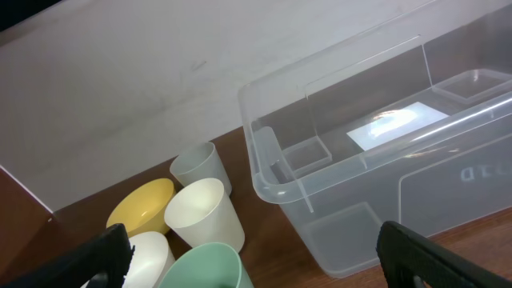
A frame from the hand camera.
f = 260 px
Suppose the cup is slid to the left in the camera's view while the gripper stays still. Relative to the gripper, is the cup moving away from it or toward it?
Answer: away from it
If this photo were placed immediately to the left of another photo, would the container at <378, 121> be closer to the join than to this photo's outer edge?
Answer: yes
